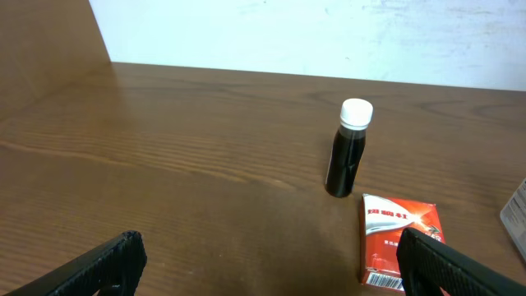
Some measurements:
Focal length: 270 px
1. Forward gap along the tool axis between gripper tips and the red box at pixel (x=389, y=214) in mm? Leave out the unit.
133
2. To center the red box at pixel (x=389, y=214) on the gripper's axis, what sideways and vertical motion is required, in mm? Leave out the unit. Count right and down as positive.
121, 98
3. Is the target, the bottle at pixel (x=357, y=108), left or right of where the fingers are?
right
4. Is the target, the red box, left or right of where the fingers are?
right
